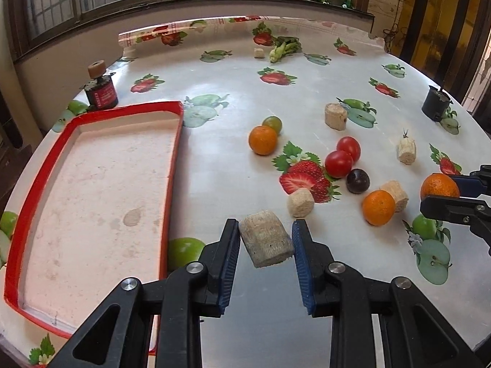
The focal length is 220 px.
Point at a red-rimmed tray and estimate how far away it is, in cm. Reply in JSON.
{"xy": [173, 162], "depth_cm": 21.7}
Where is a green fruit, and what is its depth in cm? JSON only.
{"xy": [273, 123], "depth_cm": 27.8}
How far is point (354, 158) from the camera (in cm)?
25.3
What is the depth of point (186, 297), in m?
0.064
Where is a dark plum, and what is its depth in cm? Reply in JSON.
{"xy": [358, 180], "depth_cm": 22.5}
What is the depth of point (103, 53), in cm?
105.2
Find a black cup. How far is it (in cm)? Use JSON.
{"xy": [435, 105], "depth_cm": 36.5}
